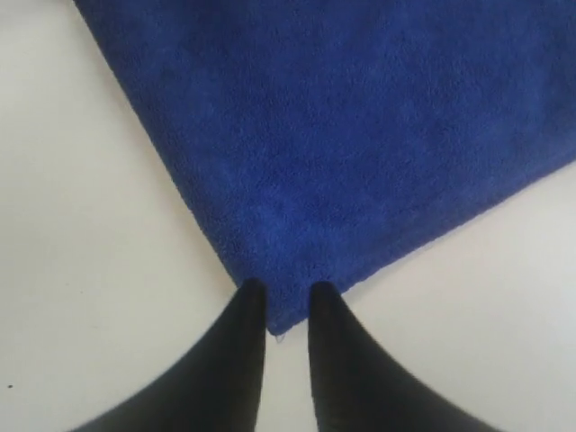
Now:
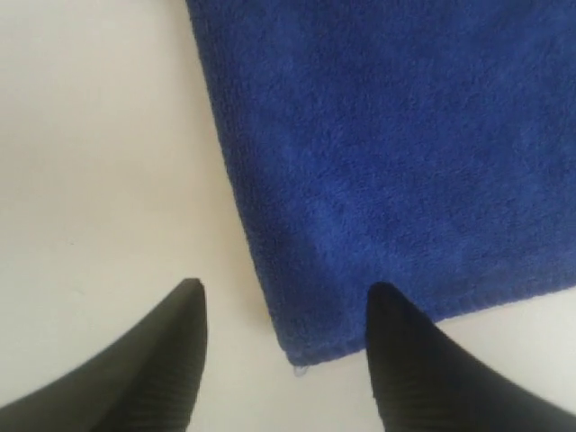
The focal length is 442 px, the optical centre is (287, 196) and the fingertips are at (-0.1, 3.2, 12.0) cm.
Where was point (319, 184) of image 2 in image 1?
[257, 192]
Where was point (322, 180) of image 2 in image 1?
[260, 188]
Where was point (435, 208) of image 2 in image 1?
[352, 185]
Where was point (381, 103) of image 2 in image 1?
[288, 119]
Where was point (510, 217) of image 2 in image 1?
[411, 175]
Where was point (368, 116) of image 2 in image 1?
[281, 131]
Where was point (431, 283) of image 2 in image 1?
[365, 244]
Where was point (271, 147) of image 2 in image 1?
[212, 174]
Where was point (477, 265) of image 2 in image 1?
[397, 219]
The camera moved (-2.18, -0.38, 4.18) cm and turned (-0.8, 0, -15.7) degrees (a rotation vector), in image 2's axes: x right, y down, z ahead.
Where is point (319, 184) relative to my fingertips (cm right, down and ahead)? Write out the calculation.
Match in image 1: (257, 192)
Lens distortion: small
Without the rotation = (257, 192) rotated by (0.8, 0, 15.7) degrees = (260, 178)
Parallax in x = 260 - 319 = -59 px
Pixels from centre = 260 - 287 = -27 px
Depth = (focal length * move right - pixels from centre * move ahead) / parallax = (442 * (-2.18) - (-27) * 4.18) / (-59) = (-963.56 - (-112.86)) / (-59) = -850.7 / (-59) = 14.4 cm
Right of the camera = (x - centre x) * depth / focal length = (319 - 287) * 14.4 / 442 = 1.0 cm
Down from the camera = (y - centre y) * depth / focal length = (184 - 196) * 14.4 / 442 = -0.4 cm
Offset = (right, down, depth) - fingertips = (1.0, -0.4, 14.4) - (-0.1, 3.2, 12.0) = (1.1, -3.6, 2.4) cm
Is that point where the fingertips would close? no
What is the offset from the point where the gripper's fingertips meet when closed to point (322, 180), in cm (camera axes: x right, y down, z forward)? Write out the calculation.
Match in image 1: (260, 188)
Lens distortion: small
Without the rotation = (260, 188) rotated by (0.8, 0, 15.7) degrees = (264, 175)
Parallax in x = 264 - 322 = -58 px
Pixels from centre = 264 - 287 = -23 px
Depth = (focal length * move right - pixels from centre * move ahead) / parallax = (442 * (-2.18) - (-23) * 4.18) / (-58) = (-963.56 - (-96.14)) / (-58) = -867.42 / (-58) = 15.0 cm
Right of the camera = (x - centre x) * depth / focal length = (322 - 287) * 15.0 / 442 = 1.2 cm
Down from the camera = (y - centre y) * depth / focal length = (180 - 196) * 15.0 / 442 = -0.5 cm
Offset = (right, down, depth) - fingertips = (1.2, -0.5, 15.0) - (-0.1, 3.2, 12.0) = (1.3, -3.7, 3.0) cm
Is that point where the fingertips would close? no
